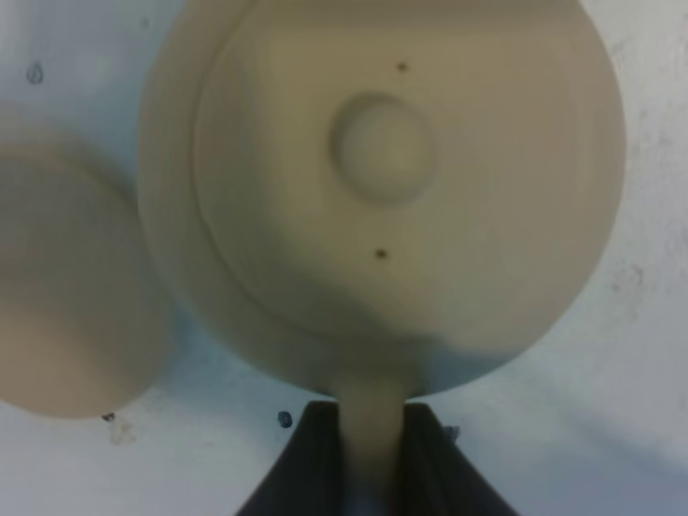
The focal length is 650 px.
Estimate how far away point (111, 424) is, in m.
0.276
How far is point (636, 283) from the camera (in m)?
0.219
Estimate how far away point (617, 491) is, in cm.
25.0
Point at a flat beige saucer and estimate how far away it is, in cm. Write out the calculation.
Pixel: (65, 302)
Opposite edges: (85, 169), (85, 415)
Apparent size = 415 - 169 = 246 px
Physical size ≈ 9.7 cm
Distance from the camera = focal length × physical size / apparent size = 650 × 9.7 / 246 = 25.6 cm
